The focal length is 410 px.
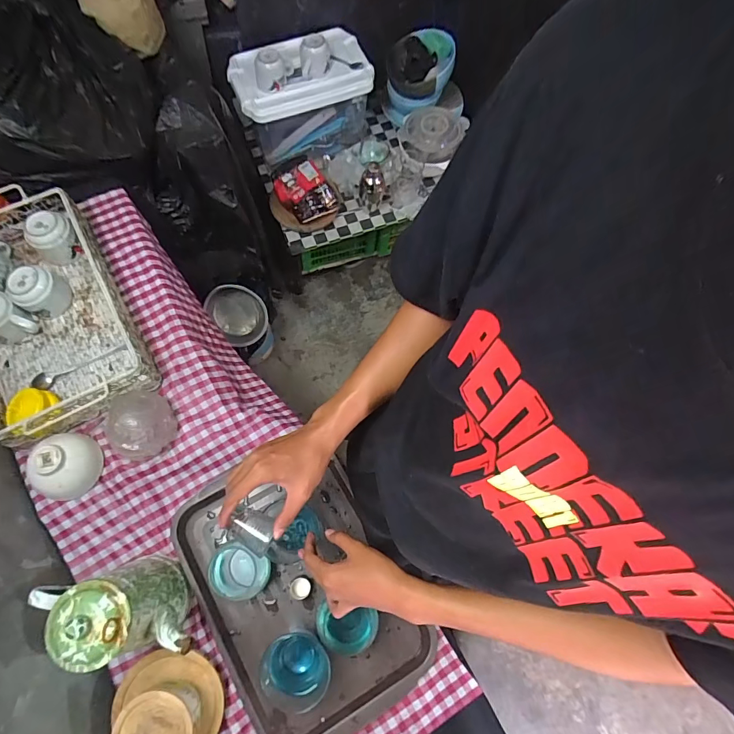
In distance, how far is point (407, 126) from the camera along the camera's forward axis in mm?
1349

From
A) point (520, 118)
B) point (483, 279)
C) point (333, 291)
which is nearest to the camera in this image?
point (520, 118)

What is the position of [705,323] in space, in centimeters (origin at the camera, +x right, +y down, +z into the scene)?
(13.0, -1.5, 17.0)

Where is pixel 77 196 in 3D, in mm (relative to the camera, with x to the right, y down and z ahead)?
(-606, -346, 853)

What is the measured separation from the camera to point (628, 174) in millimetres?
194

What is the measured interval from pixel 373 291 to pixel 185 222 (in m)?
0.882

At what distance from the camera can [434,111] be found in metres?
1.427

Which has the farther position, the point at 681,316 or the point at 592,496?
the point at 592,496

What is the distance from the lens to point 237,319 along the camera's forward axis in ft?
4.620

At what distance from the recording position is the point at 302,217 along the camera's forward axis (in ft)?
4.188

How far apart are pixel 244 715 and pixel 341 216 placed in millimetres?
1260

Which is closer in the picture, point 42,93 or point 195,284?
point 42,93

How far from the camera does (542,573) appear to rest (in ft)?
0.942

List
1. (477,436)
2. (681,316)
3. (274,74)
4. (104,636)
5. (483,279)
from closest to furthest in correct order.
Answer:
(681,316) < (483,279) < (477,436) < (104,636) < (274,74)

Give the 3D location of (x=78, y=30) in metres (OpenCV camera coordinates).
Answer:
(-0.564, -0.643, 0.832)

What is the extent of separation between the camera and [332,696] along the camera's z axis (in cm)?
57.5

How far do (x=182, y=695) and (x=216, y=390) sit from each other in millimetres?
460

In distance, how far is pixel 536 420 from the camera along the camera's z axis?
0.791 ft

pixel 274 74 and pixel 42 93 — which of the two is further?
pixel 274 74

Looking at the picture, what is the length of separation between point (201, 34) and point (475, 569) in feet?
4.812

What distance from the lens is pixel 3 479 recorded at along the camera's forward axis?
599 mm

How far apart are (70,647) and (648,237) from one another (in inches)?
24.58

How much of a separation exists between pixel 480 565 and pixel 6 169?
1019 mm
